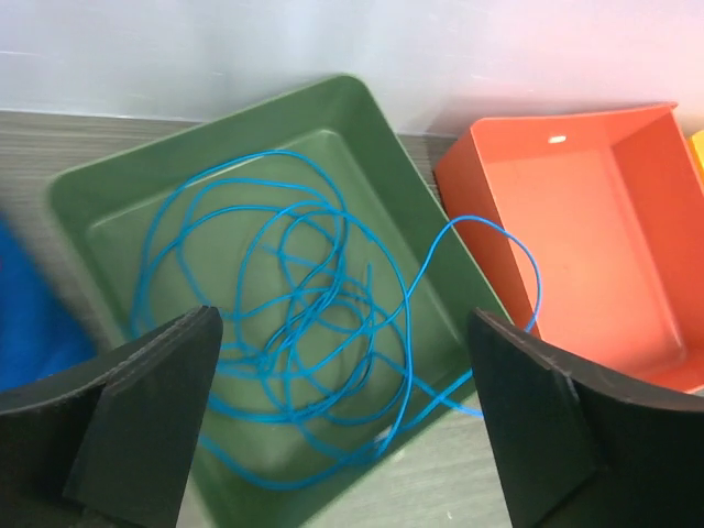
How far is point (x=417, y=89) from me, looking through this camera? 276 mm
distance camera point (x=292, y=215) 286 mm
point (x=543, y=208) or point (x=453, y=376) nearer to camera Point (x=453, y=376)
